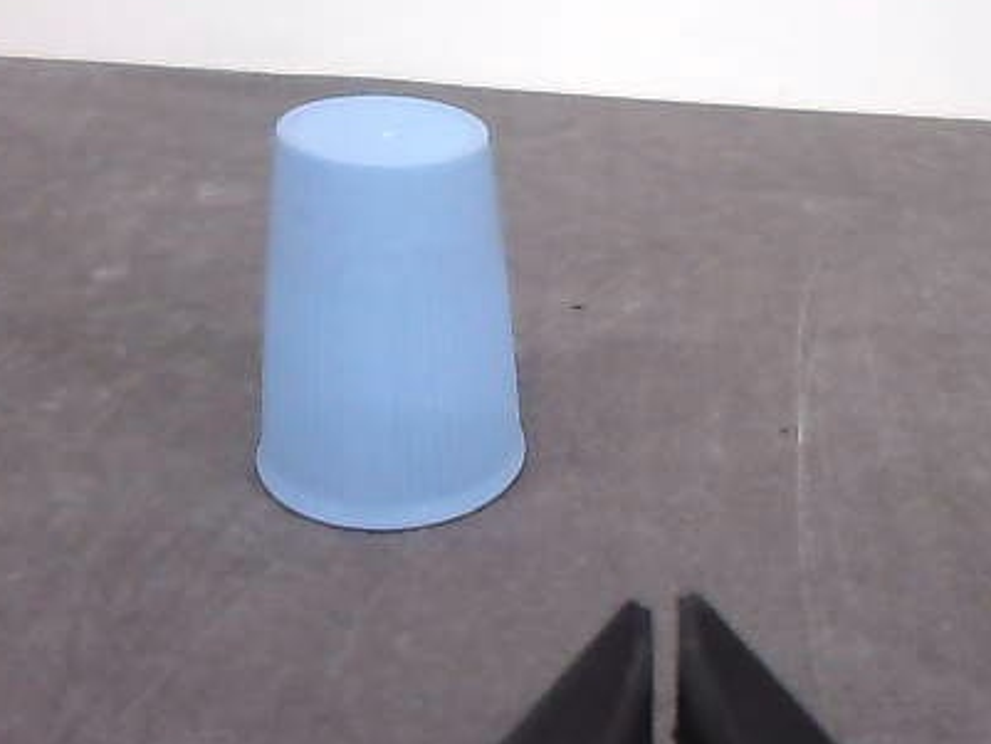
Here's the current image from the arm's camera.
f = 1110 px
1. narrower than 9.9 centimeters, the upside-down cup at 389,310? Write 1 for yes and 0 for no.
1
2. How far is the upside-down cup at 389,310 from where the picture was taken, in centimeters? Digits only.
30
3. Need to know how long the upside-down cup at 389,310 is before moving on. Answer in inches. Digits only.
5
